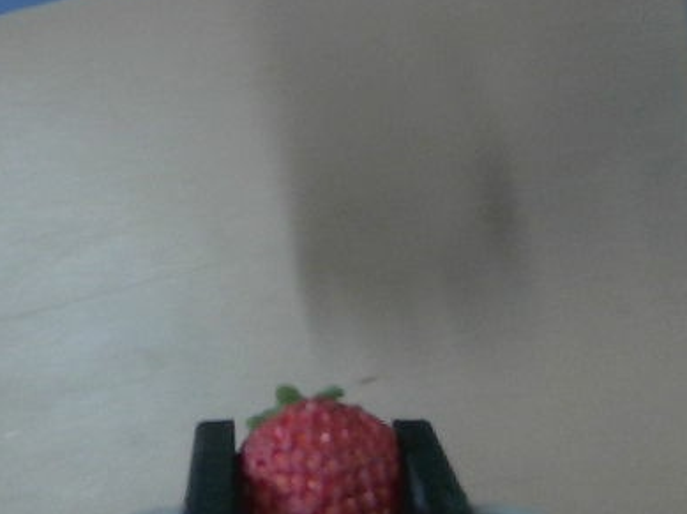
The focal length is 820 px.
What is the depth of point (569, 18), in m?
0.179
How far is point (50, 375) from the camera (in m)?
0.202
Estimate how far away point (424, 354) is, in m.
0.195
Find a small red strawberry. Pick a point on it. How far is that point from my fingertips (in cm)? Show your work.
Where the fingertips would meet: pixel (313, 472), depth ≈ 16.0 cm
Small red strawberry: pixel (322, 476), depth ≈ 13.2 cm
Forward = object depth − fingertip depth = 13.2 − 16.0 = -2.8 cm
Right of the fingertips ≈ -0.1 cm
Down from the fingertips ≈ -1.0 cm
Total distance = √(forward² + right² + down²) = √((-2.8)² + (-0.1)² + (-1.0)²) = 3.0 cm
